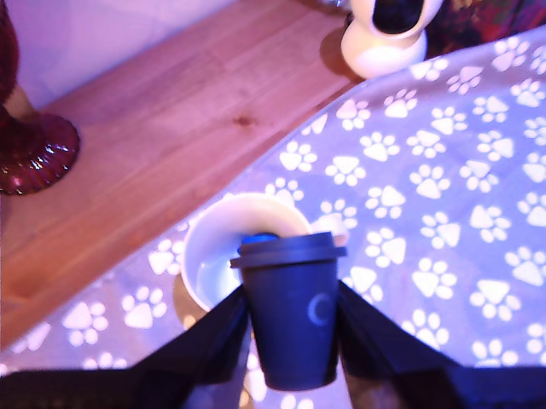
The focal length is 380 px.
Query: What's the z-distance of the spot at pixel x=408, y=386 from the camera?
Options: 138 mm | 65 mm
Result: 65 mm
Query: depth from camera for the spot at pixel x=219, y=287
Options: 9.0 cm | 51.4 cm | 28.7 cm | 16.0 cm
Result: 28.7 cm
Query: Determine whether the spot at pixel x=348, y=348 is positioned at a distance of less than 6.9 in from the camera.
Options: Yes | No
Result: Yes
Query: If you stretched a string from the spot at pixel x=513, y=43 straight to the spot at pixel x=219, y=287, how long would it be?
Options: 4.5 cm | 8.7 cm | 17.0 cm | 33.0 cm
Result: 33.0 cm
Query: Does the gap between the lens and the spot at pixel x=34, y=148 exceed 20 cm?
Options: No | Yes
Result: Yes
